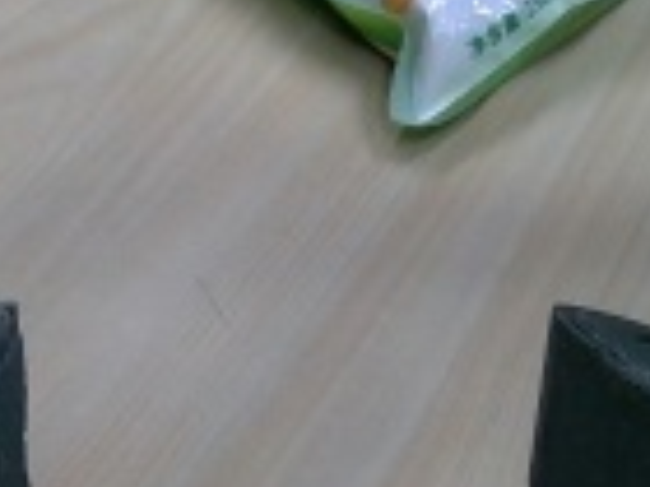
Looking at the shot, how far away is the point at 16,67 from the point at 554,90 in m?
0.15

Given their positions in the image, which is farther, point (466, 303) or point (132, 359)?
point (466, 303)

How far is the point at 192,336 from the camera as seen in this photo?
0.22 meters

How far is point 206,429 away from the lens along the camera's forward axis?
0.662ft

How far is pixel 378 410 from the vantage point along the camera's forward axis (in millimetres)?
210

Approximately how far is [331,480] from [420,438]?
21mm

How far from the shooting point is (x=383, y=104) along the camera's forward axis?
0.928 ft

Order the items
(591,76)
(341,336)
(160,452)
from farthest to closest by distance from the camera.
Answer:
(591,76) > (341,336) > (160,452)

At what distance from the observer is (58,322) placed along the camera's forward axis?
21.7 cm

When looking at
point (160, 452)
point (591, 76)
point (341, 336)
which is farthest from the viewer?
point (591, 76)

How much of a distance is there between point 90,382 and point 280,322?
44mm

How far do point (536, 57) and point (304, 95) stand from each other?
0.215 feet

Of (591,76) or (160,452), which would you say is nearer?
(160,452)

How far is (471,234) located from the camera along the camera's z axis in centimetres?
25.0

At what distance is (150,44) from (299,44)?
4.3 centimetres

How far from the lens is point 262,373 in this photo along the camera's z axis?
0.21 meters

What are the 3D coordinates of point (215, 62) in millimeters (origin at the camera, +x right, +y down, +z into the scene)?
(-32, -51, 288)

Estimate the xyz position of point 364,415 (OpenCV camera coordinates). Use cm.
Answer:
(0.8, 3.6, 20.9)

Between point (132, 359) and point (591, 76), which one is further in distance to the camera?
point (591, 76)

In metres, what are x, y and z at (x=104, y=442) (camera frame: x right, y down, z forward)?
(-0.044, 0.040, 0.196)

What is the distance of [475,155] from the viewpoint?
0.889 ft

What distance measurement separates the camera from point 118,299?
0.733ft

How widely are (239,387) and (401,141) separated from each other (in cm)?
9.2
